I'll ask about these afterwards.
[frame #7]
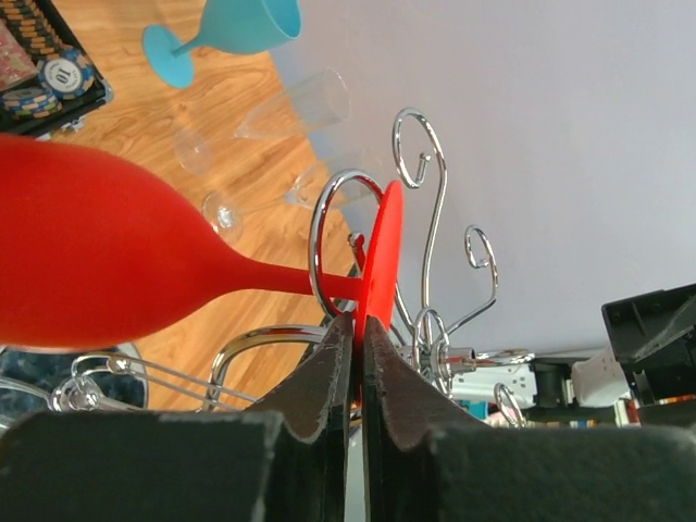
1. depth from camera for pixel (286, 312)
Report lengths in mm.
Pixel (286, 312) has a depth from the camera of 681mm.
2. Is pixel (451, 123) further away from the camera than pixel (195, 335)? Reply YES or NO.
YES
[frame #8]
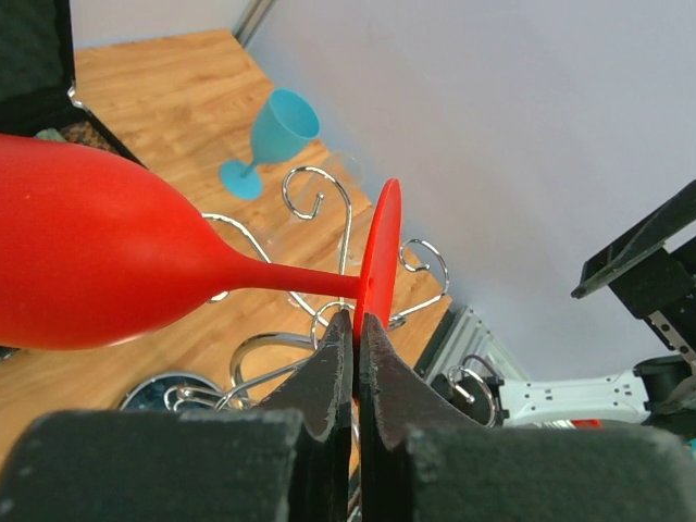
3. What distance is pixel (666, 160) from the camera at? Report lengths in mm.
Seen from the camera, pixel (666, 160) lies at a depth of 700mm.
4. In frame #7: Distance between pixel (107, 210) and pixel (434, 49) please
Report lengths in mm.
Pixel (107, 210) and pixel (434, 49) sit about 697mm from each other.
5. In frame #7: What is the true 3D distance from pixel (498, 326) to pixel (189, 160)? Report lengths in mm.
The estimated distance from pixel (189, 160) to pixel (498, 326) is 670mm.
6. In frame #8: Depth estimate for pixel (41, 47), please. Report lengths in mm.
From the lens, pixel (41, 47) is about 539mm away.
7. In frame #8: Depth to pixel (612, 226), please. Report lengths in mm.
Pixel (612, 226) is at a depth of 781mm.
